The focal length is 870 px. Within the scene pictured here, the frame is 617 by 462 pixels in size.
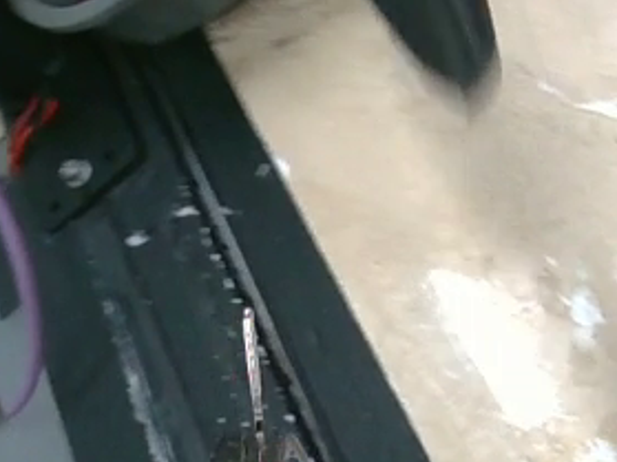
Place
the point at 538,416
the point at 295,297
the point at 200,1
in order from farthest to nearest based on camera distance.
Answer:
the point at 200,1 > the point at 295,297 > the point at 538,416

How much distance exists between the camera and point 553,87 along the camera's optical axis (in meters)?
0.321

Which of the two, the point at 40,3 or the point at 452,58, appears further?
the point at 40,3

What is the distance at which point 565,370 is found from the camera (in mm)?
291

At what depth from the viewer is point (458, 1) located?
0.117 metres

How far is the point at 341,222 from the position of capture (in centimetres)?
35.3

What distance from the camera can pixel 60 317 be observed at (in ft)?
1.360

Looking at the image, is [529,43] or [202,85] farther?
[202,85]

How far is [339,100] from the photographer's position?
370mm

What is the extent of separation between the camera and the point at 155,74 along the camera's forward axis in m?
0.430

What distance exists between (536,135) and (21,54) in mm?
249

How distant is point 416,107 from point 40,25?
0.169 m

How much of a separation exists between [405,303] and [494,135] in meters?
0.069

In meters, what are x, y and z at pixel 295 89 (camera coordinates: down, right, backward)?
(-0.060, -0.006, -0.384)

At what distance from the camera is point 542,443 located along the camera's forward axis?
28.7cm

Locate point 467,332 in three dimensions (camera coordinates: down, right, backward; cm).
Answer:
(3.7, 5.7, -31.2)

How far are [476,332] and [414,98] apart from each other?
9.8 centimetres

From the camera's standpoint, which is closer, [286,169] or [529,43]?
[529,43]

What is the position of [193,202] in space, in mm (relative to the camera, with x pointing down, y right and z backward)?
(-12, -52, -396)

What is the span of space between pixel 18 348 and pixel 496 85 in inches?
10.15

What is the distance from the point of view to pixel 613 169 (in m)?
0.302

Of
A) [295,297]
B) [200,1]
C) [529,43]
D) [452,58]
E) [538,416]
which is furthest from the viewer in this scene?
[200,1]

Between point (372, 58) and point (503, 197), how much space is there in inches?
3.42
